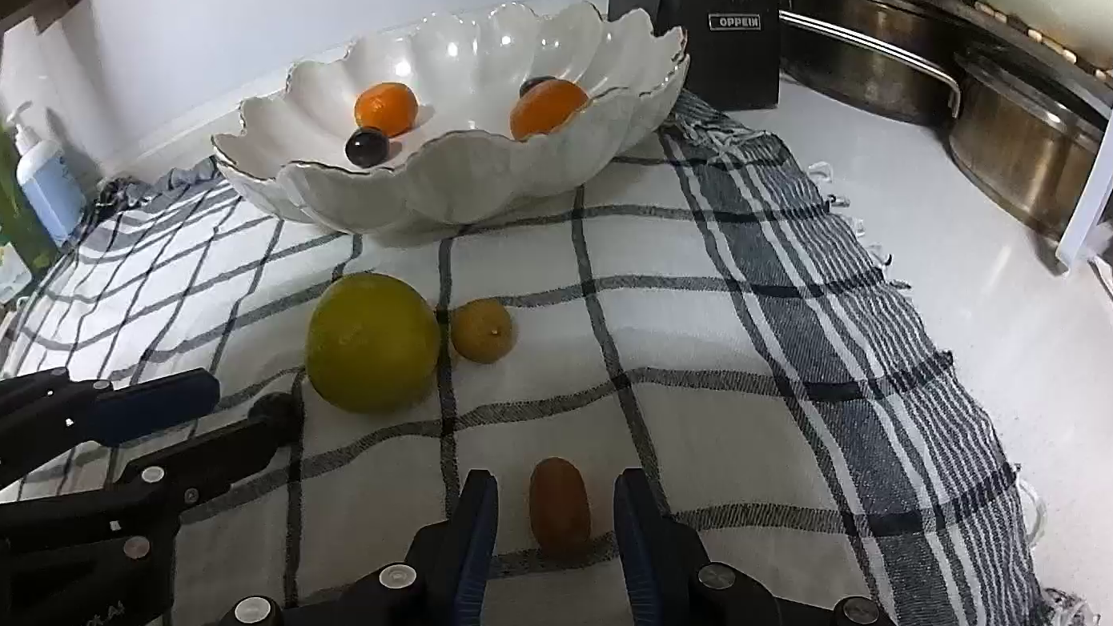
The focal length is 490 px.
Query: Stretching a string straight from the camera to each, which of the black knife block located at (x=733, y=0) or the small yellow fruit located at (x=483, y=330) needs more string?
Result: the black knife block
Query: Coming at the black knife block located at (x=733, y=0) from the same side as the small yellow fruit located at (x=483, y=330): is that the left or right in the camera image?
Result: left
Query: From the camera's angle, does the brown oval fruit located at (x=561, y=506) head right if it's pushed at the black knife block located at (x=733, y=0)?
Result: yes
